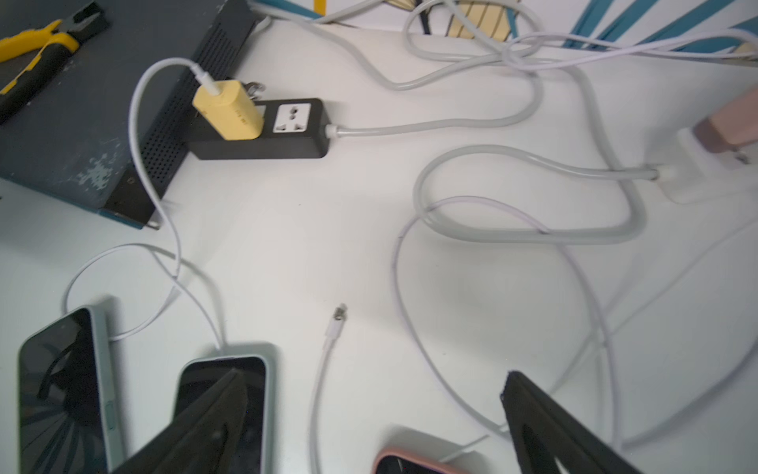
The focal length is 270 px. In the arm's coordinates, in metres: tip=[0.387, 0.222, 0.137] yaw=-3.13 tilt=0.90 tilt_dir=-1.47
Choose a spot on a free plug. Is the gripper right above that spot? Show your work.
Free plug: pixel (340, 314)
Going straight down, the gripper lands at: (391, 375)
Gap right in the picture ≈ -0.042 m
Gap up in the picture ≈ 0.042 m
Picture right, in the arm's axes = (cos(yaw), sin(yaw)) = (cos(-3.13), sin(-3.13)) = (-1.000, -0.012)
Picture up, in the arm's axes = (-sin(yaw), cos(yaw)) = (0.012, -1.000)
Move = gap right × picture right + gap up × picture up = -0.042 × (-1.000, -0.012) + 0.042 × (0.012, -1.000) = (0.043, -0.041) m
Target = tip + move = (0.387, 0.222) + (0.043, -0.041) = (0.430, 0.181) m
Distance to move = √(0.043² + (-0.041)²) = 0.059 m
Lined up (within 0.02 m)? 0.059 ≥ 0.02, so no
